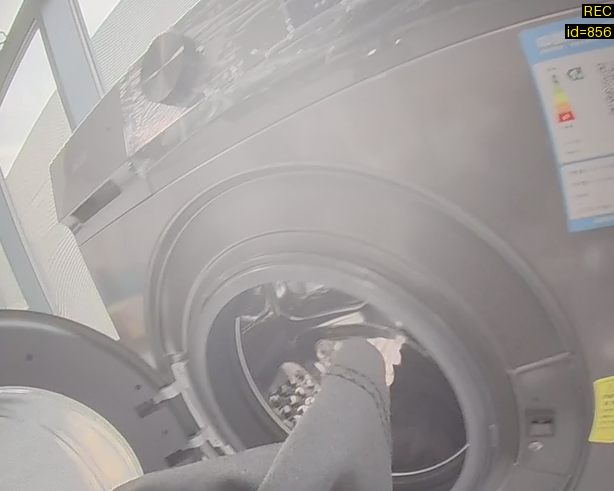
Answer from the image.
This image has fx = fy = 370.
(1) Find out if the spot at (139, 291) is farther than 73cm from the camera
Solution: No.
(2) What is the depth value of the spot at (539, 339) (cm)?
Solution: 20.9
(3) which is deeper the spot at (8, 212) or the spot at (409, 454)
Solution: spot at (8, 212)
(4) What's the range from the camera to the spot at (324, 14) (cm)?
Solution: 21.0
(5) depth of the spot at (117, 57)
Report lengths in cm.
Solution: 126.4
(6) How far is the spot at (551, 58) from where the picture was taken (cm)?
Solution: 16.7
